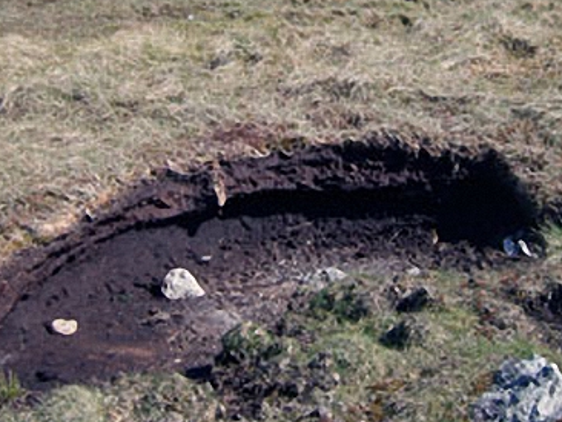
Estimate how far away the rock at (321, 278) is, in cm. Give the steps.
Edge pixels: (302, 284), (344, 271)
Actual size ≈ 36.6 cm
Apparent size = sqrt((344 - 302)^2 + (284 - 271)^2) = 44 px
Focal length ≈ 880 px
Distance = focal length * actual size / apparent size = 880 * 36.6 / 44 = 732.0 cm
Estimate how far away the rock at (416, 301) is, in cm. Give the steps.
Edge pixels: (396, 310), (429, 292)
Actual size ≈ 27.6 cm
Apparent size = sqrt((429 - 396)^2 + (310 - 292)^2) = 38 px
Distance = focal length * actual size / apparent size = 880 * 27.6 / 38 = 639.2 cm
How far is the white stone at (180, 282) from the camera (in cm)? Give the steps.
Edge pixels: (160, 291), (204, 291)
Actual size ≈ 37.1 cm
Apparent size = 204 - 160 = 44 px
Distance = focal length * actual size / apparent size = 880 * 37.1 / 44 = 742.0 cm
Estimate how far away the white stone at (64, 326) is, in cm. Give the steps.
Edge pixels: (49, 326), (78, 328)
Actual size ≈ 22.2 cm
Apparent size = sqrt((78 - 49)^2 + (328 - 326)^2) = 29 px
Distance = focal length * actual size / apparent size = 880 * 22.2 / 29 = 673.7 cm
